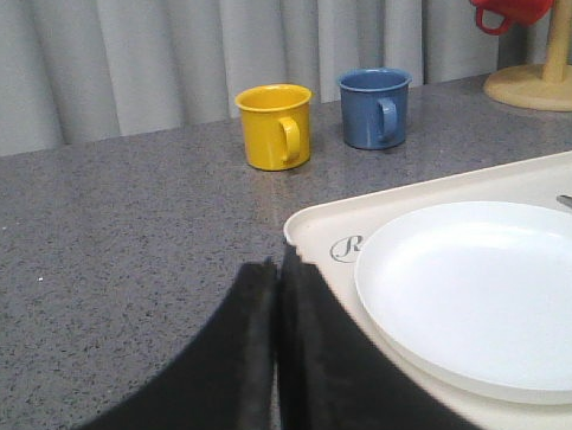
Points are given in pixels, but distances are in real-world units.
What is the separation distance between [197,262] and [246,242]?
0.044m

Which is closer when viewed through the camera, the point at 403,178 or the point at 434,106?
the point at 403,178

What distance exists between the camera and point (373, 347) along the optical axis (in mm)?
88

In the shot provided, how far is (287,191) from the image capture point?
541mm

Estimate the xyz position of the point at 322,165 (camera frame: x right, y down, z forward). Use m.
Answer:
(0.037, -0.050, 0.585)

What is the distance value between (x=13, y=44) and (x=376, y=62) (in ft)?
1.467

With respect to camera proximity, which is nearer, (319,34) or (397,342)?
(397,342)

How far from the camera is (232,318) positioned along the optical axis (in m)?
0.096

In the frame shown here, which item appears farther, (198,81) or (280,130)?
(198,81)

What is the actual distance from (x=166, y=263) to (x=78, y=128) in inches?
12.81

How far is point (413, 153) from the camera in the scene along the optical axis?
0.593 m

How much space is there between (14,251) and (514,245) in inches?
15.43

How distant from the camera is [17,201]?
566 mm

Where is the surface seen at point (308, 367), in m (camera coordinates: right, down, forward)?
(0.003, 0.021, 0.082)

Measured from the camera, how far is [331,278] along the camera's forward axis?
41.4 cm

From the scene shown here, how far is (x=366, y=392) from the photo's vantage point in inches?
2.94

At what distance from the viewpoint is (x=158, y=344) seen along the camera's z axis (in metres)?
0.369

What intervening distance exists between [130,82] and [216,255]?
1.044 ft

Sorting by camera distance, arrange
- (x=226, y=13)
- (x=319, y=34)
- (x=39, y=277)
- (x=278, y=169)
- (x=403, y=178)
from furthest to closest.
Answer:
(x=319, y=34) > (x=226, y=13) > (x=278, y=169) > (x=403, y=178) > (x=39, y=277)

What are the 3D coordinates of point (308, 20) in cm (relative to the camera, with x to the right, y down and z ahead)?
(2.8, -24.5, 71.8)

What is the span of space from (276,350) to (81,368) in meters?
0.282

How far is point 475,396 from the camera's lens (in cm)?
31.2

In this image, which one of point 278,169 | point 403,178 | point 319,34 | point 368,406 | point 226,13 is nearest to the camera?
point 368,406
